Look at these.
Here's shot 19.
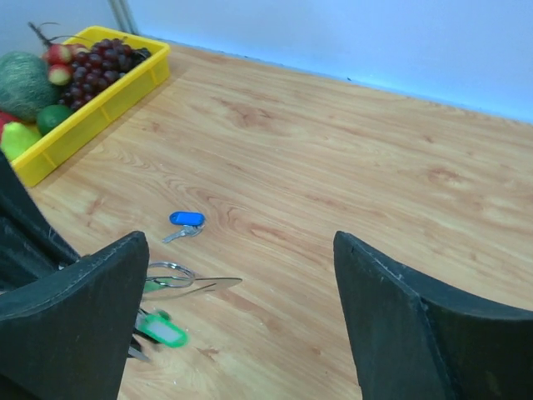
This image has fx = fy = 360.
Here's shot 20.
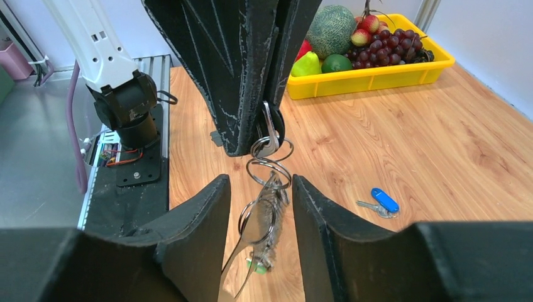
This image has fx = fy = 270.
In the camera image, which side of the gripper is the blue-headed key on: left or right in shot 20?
Right
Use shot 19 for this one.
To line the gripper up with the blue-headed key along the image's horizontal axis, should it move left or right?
Left
